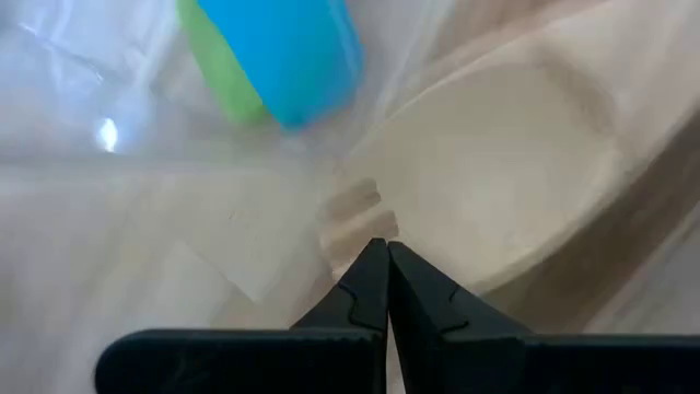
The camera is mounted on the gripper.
> How far back from the lens is the pale wooden spoon bowl at (492, 186) in centimeters? A rough figure will do.
10 cm.
> Is the spot at (209, 149) more distant from the camera than 30 cm? Return a boolean.
false
> Estimate how far the pale wooden spoon bowl at (492, 186) lies from the spot at (135, 102) in the physical scene. Answer in centimeters. A rough figure will do.
I get 13 cm.
> Depth of the spot at (135, 102) from the viewer in centimeters? A rough figure will do.
Its depth is about 14 cm.
